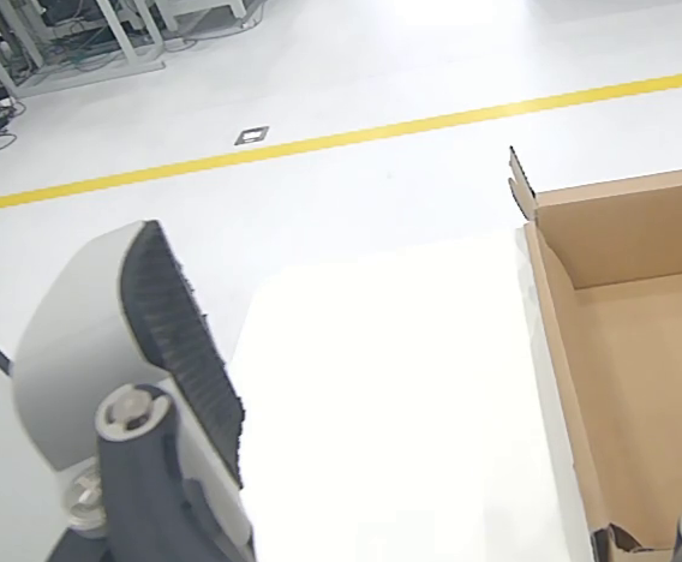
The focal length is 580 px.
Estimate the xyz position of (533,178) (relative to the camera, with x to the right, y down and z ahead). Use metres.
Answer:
(0.574, -0.308, 1.650)

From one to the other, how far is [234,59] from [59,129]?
904mm

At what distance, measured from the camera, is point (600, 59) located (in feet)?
6.739

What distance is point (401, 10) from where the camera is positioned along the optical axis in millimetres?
3021

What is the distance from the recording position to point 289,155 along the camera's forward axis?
7.080ft

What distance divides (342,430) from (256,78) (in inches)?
105.51

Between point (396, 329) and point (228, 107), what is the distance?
240.8cm

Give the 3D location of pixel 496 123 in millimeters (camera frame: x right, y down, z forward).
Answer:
(538, -553, 1933)

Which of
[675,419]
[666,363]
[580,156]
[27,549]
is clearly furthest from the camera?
[580,156]

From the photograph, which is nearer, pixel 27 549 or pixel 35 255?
pixel 27 549

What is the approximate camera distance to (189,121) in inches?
103.32

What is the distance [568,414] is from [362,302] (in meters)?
0.225

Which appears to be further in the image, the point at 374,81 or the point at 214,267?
the point at 374,81

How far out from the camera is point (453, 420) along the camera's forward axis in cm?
35.7

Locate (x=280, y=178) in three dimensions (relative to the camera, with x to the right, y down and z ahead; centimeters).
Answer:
(-20.8, -35.9, 206.3)

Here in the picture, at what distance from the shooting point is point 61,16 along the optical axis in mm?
3962

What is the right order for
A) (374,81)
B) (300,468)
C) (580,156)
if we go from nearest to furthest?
(300,468), (580,156), (374,81)

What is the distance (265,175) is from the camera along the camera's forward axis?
6.895ft

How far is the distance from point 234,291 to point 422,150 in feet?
2.556

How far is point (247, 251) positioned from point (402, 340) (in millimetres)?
1436

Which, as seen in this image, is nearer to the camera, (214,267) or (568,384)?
(568,384)

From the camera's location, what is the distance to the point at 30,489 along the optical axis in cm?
62.3

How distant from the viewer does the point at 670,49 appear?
6.483 feet
